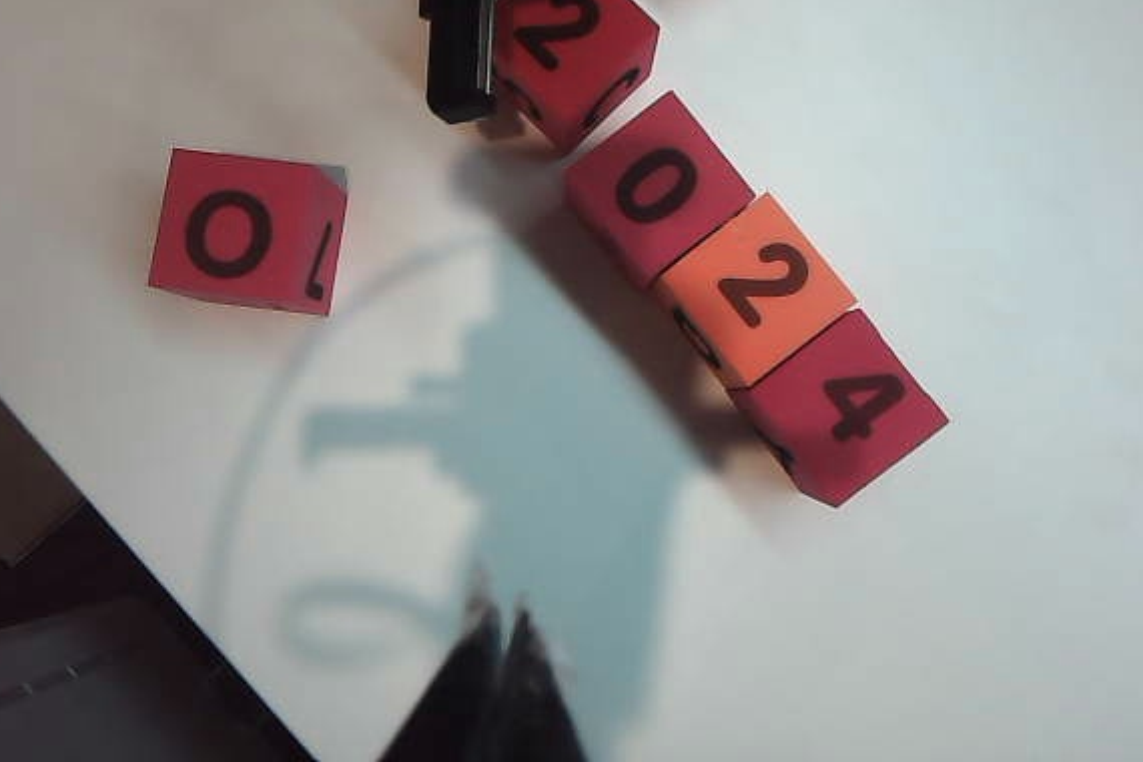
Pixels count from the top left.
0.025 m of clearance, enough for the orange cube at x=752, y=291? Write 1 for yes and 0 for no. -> 0
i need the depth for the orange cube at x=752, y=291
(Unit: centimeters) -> It's about 32.4 cm away.
